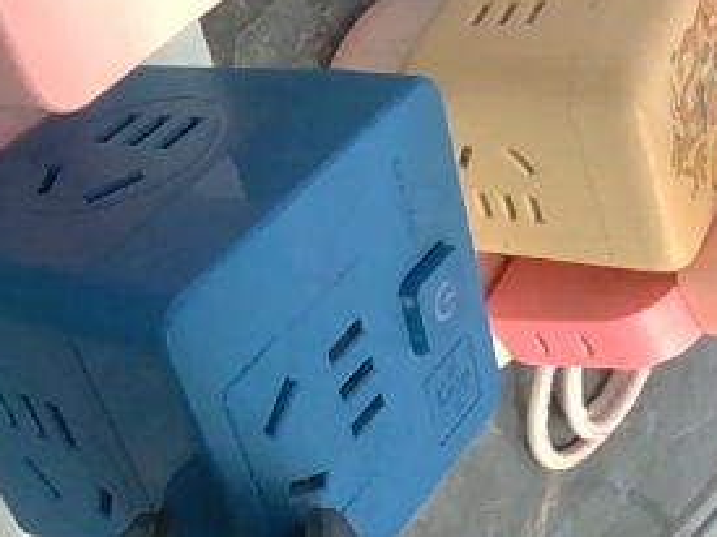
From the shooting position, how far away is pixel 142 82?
0.167 m

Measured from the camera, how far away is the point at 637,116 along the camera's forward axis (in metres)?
0.224

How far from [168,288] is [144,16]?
0.095ft

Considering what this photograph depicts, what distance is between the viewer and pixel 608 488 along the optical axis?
481mm

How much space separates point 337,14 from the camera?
0.284 meters

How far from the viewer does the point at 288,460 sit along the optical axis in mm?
139

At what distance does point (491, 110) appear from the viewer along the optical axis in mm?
242

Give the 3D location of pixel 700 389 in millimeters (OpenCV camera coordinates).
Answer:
(164, 60, 563)

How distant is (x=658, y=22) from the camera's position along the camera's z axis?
8.96 inches

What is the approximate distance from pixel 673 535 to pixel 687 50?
38.6 centimetres

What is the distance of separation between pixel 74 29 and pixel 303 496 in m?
0.066

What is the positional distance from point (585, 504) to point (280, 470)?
346 millimetres

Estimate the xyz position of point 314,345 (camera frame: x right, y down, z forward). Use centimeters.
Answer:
(-0.6, 1.0, 14.0)

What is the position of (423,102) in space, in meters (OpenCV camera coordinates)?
(0.008, -0.021, 0.151)

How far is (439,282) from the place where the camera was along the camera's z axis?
0.519ft

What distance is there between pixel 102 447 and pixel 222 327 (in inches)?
1.06

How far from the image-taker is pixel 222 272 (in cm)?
12.5
